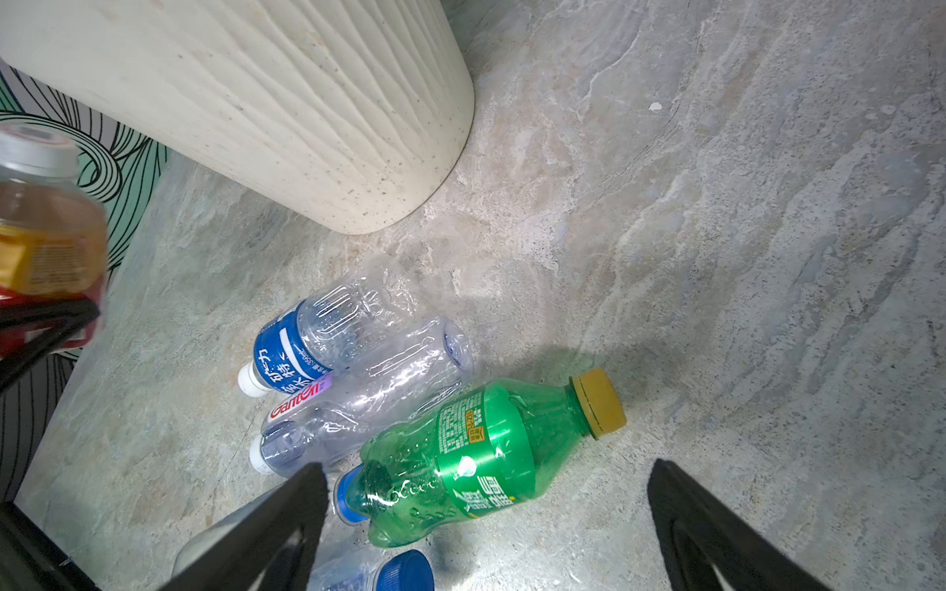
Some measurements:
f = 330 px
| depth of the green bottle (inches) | 6.5 |
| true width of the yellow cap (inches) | 0.7 |
